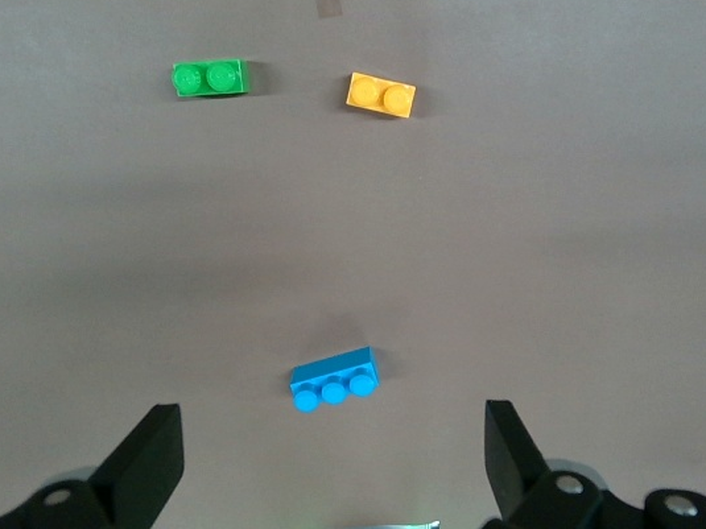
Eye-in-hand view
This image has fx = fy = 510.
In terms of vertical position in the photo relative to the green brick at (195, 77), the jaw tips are further down.
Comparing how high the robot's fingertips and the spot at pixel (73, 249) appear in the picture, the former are lower.
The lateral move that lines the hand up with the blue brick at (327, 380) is 0.035 meters left.
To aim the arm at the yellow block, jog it 0.019 meters right and 0.151 meters up.
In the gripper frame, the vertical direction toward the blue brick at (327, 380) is down.
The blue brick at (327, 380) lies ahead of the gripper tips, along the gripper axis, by 0.388 meters.
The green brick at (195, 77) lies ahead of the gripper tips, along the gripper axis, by 0.319 meters.
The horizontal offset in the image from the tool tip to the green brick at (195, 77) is 0.148 meters left.
